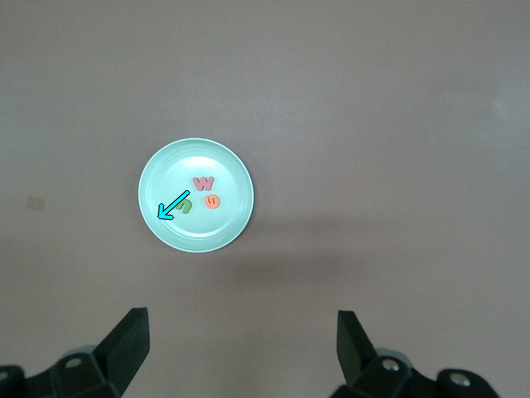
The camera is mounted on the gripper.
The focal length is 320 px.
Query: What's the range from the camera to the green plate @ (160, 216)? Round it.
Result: 57 cm.
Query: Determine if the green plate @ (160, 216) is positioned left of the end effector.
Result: Yes.
